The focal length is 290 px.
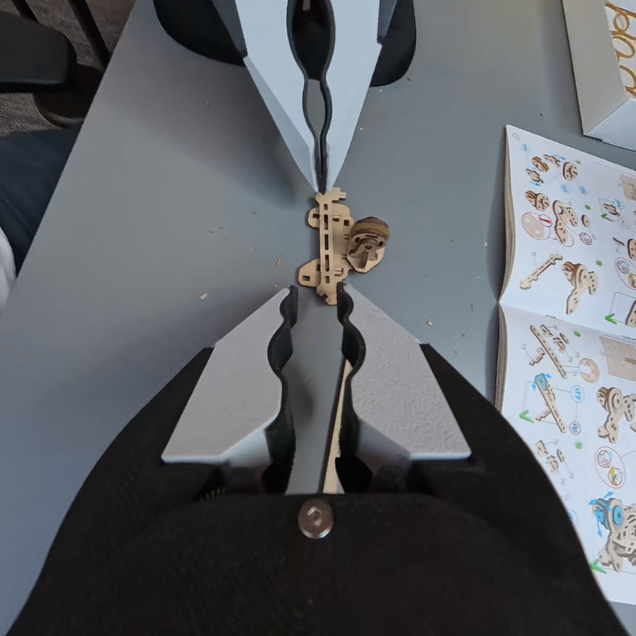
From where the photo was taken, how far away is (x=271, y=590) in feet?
0.14

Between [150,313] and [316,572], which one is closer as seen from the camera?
[316,572]

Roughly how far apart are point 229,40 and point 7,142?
251 millimetres

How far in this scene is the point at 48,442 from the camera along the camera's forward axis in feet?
0.43

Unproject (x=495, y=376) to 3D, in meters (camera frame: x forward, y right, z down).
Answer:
(0.178, 0.108, 0.036)

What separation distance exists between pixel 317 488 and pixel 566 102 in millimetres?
360

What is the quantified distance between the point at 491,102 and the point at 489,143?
1.67 inches

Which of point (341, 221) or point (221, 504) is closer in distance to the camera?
point (221, 504)

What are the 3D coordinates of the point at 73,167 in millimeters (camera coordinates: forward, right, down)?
(162, -135, -83)

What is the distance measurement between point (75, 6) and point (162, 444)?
86.4 cm

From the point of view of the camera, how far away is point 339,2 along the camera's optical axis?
116 millimetres

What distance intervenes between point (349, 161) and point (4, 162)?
0.31 metres

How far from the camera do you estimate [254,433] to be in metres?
0.07

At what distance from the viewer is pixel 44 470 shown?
0.422 ft

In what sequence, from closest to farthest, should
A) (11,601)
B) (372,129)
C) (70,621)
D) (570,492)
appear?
(70,621) < (11,601) < (570,492) < (372,129)

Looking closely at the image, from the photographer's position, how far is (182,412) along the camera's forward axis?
7.4cm

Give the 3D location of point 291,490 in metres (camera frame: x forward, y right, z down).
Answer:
(0.144, -0.013, 0.085)

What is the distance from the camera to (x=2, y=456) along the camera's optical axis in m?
0.13

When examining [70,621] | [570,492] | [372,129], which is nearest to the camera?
[70,621]

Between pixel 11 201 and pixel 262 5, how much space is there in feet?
0.95

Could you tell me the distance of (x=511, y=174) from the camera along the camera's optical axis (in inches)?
8.22

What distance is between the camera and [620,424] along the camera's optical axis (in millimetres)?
178
